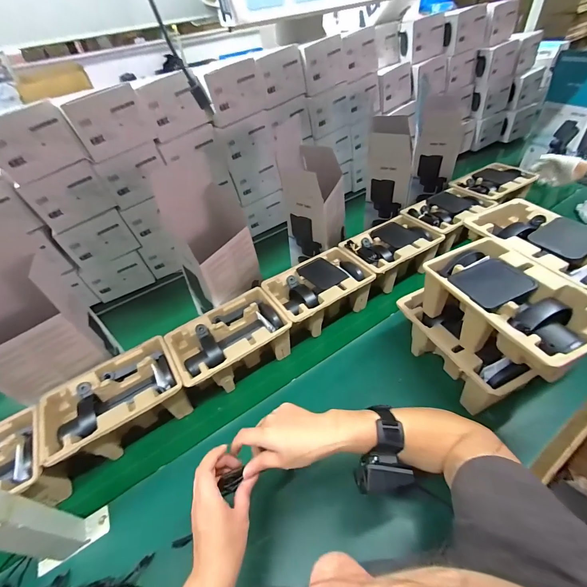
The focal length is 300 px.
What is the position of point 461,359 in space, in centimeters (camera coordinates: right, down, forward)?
(26.9, 10.7, 48.5)

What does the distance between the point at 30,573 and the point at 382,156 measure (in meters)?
1.06

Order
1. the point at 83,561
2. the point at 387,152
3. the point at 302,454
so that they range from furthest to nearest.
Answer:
the point at 387,152
the point at 83,561
the point at 302,454

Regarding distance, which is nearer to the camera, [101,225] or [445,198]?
[101,225]

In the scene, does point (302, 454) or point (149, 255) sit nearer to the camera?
point (302, 454)

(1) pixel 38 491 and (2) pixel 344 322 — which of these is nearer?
(1) pixel 38 491

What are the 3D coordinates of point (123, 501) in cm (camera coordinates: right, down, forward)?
(-28.0, 34.3, 49.7)

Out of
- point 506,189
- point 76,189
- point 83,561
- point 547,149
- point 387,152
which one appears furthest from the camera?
point 547,149

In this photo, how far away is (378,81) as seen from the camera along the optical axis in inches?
40.07

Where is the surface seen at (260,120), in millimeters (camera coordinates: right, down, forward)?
(-91, -472, 822)

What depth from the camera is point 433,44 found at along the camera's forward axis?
1061 millimetres

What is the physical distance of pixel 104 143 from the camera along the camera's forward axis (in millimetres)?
653

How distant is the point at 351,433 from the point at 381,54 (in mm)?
1246

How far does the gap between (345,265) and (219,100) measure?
51.3cm

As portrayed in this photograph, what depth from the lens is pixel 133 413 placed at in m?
0.50

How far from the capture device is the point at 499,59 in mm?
1167

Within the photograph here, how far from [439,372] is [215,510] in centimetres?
45.8

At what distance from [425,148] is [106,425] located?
3.466ft

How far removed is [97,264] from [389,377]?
0.76 m

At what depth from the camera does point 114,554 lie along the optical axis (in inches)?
17.48

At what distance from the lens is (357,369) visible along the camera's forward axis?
614mm

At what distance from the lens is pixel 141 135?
0.70m

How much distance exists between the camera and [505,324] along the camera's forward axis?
40.2 cm
